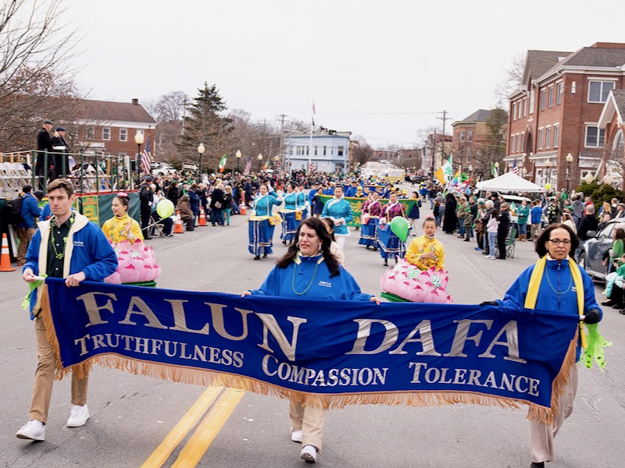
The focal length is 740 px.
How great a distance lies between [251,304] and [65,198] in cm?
174

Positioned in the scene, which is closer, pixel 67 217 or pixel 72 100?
pixel 67 217

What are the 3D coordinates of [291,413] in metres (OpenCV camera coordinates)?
(-0.17, 1.43, 5.91)

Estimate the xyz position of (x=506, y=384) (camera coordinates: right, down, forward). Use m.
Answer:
(1.49, 1.16, 5.70)

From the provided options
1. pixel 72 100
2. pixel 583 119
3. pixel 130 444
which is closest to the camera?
pixel 130 444

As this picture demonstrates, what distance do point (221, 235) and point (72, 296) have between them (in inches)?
845

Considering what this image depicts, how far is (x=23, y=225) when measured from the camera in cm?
1718

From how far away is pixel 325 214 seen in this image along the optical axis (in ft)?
66.8

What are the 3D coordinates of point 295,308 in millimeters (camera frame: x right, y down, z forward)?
(-129, 571, 5671)

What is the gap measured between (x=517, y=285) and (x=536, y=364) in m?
0.65

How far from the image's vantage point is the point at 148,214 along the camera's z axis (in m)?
25.8

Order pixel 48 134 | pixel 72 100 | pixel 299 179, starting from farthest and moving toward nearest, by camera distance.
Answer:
pixel 299 179 → pixel 72 100 → pixel 48 134

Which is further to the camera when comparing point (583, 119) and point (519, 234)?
point (583, 119)

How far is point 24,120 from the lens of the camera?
26269 millimetres

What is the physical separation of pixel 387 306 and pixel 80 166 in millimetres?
17508

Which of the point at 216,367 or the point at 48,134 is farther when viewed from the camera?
the point at 48,134

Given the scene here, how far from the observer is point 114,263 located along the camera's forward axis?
6.18 metres

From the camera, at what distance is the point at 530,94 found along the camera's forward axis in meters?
62.4

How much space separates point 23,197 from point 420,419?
13.0 m

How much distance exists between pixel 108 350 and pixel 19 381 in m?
1.87

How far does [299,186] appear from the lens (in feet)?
82.6

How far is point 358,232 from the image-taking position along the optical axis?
32.3 metres

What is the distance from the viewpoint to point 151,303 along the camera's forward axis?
6045mm
